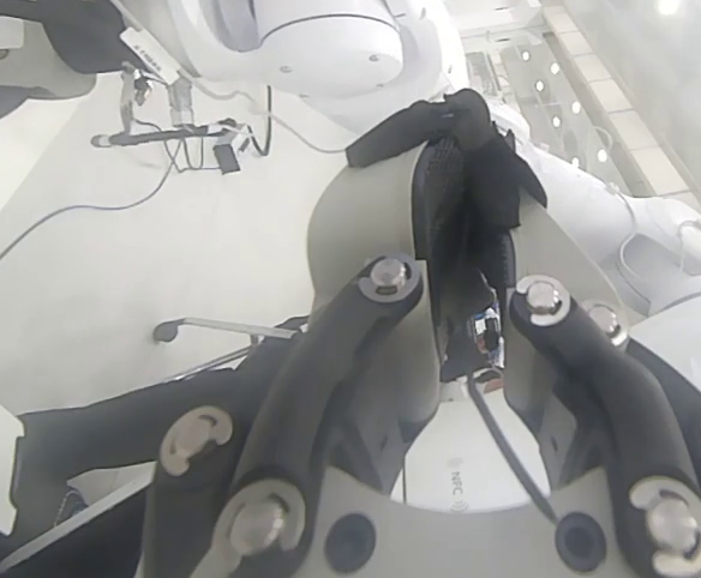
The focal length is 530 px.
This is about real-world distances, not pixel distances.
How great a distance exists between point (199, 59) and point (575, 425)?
26.3 centimetres

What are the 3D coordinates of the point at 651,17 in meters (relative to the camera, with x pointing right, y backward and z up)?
(3.206, -4.759, 2.892)

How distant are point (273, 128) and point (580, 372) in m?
2.93

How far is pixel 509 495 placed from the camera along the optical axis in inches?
16.88

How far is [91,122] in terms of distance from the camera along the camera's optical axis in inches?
64.23

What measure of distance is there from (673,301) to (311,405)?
0.58m

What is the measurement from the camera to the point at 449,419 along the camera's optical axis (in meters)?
0.49

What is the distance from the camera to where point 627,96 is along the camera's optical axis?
5.33m

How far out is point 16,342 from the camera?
1411mm

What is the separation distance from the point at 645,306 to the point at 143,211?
63.40 inches

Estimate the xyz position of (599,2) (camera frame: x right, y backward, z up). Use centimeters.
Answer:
(295.9, -543.1, 342.6)

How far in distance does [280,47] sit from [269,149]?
2.60 metres

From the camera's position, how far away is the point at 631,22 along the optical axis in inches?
200.17

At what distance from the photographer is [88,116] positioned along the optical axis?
162.5 cm

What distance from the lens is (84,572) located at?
777 mm

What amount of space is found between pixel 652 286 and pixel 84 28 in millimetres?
557

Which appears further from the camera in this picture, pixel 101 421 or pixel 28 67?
pixel 101 421

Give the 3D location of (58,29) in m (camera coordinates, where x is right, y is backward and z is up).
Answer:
(-0.138, -0.276, 0.128)

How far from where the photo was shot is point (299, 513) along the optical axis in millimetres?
73
